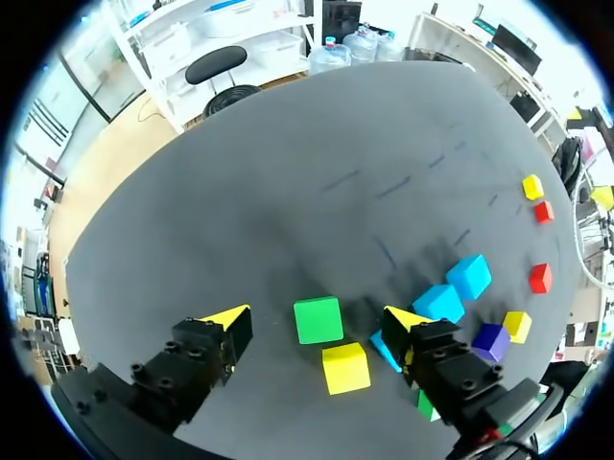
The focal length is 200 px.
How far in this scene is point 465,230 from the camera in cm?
17.4

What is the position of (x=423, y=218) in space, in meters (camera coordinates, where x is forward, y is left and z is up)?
(0.177, -0.104, 0.016)

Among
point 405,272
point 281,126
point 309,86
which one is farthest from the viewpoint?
point 309,86

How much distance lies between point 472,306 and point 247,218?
0.24 meters

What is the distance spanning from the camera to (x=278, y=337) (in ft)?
0.49

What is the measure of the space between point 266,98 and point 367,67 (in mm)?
188

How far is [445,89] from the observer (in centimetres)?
24.7

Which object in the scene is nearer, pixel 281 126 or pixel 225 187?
pixel 225 187

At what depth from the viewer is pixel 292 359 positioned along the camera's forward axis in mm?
143

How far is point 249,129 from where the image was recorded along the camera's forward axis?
0.20m

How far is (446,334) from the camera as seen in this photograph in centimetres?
6.6

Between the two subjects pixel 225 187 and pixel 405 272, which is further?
pixel 225 187

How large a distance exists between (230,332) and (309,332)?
0.06 m

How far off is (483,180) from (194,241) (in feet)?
1.14

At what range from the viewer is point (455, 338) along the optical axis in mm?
65

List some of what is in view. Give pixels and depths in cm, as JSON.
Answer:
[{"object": "yellow cube", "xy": [345, 368], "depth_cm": 11.6}]

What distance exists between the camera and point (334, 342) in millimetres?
148

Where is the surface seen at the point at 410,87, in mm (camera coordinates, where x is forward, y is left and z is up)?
(237, -152, 238)
